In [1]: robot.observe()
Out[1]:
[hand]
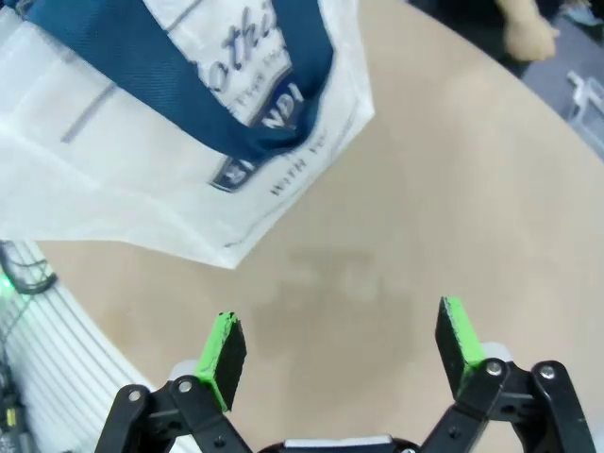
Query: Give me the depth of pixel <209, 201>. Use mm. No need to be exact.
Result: approximately 242 millimetres
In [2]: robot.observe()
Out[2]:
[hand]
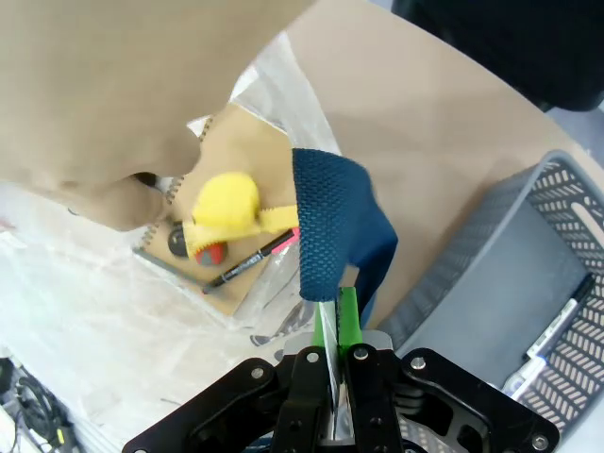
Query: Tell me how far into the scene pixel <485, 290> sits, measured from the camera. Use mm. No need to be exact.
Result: approximately 354 millimetres
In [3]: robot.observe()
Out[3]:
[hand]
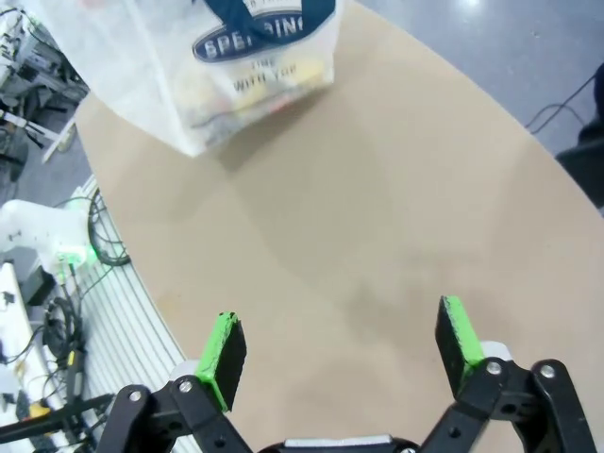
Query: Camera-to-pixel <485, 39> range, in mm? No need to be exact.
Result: approximately 1292 millimetres
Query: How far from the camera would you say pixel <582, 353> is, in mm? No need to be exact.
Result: approximately 331 millimetres
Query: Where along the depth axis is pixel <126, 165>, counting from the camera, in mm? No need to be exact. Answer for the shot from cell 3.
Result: approximately 566 millimetres
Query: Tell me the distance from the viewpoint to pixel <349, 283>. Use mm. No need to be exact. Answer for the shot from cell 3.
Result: approximately 433 millimetres
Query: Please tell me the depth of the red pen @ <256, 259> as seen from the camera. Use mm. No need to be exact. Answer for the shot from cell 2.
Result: approximately 360 millimetres
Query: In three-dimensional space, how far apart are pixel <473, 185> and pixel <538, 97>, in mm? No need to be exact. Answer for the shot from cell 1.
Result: approximately 198 millimetres
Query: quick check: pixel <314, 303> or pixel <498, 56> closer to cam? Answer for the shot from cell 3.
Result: pixel <314, 303>
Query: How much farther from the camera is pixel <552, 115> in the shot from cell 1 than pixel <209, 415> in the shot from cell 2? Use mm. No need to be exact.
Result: 300 millimetres
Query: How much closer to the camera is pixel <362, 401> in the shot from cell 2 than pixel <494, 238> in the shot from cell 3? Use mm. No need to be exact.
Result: 313 millimetres
